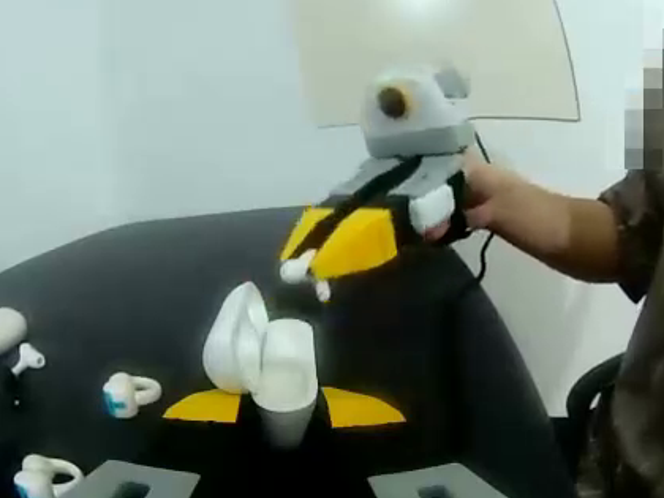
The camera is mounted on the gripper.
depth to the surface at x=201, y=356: 16.9 cm.
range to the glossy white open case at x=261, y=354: 10.9 cm.
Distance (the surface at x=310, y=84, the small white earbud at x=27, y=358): 62.2 cm.
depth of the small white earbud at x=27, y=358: 13.7 cm.
